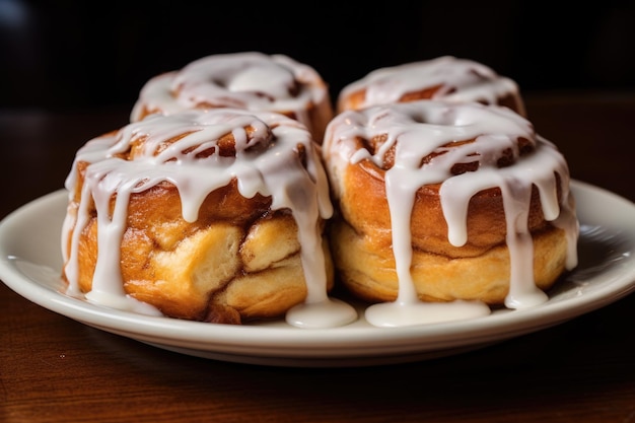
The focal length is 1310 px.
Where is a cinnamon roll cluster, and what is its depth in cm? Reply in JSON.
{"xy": [318, 195], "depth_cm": 47.1}
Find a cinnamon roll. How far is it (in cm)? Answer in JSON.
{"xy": [202, 218], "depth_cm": 45.0}
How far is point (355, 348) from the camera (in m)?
0.402
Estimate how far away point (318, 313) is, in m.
0.460
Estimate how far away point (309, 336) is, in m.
0.402
